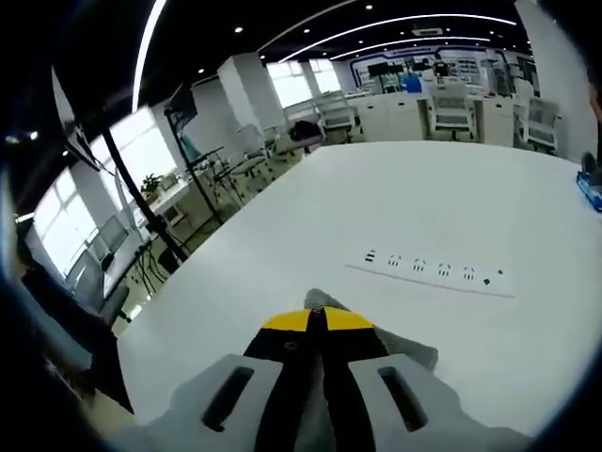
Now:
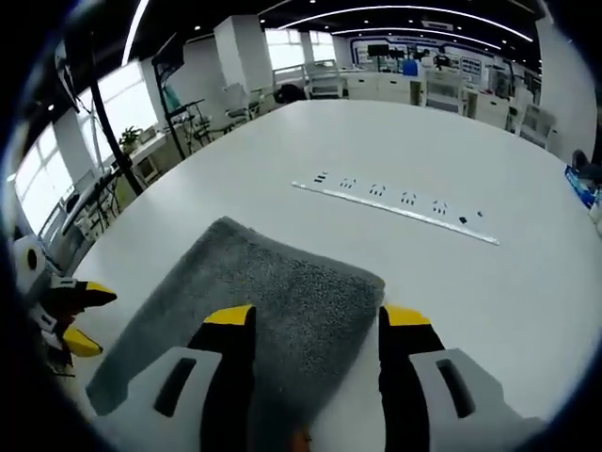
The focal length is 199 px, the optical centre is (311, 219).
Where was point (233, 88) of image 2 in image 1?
[247, 128]
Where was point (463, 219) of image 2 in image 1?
[487, 281]
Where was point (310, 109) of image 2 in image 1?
[335, 161]
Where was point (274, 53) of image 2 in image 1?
[279, 87]
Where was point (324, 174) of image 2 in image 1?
[373, 252]
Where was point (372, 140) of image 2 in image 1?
[405, 203]
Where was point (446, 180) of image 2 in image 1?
[473, 240]
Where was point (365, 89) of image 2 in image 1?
[375, 116]
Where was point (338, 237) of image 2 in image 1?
[394, 316]
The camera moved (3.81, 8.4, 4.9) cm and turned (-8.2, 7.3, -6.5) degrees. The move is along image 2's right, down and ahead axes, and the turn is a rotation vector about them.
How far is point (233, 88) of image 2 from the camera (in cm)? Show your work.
In image 1: (247, 128)
Lens distortion: too large to triangulate
Depth by eye ≈ 257.2 cm
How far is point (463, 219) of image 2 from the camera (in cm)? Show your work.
In image 1: (487, 281)
Lens distortion: too large to triangulate
Depth by eye ≈ 18.4 cm
